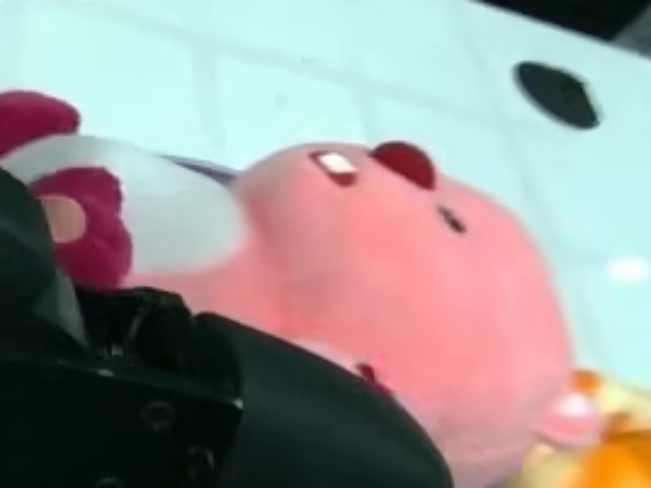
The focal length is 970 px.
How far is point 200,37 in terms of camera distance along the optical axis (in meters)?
0.459

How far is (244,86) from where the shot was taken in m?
0.450

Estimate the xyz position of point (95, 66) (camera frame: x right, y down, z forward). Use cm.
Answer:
(-10.0, -7.7, 40.9)

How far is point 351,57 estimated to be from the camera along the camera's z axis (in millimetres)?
511

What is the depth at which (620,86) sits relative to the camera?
64.0cm

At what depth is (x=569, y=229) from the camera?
50.0 centimetres

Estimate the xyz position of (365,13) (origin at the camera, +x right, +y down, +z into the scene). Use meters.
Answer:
(0.022, -0.133, 0.548)

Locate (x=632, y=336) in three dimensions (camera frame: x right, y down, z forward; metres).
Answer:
(0.140, 0.041, 0.465)

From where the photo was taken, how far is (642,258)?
515 mm

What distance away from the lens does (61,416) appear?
0.100 m

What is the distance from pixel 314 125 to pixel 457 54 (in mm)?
148

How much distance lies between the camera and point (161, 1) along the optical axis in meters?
0.463

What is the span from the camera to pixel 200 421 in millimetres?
108
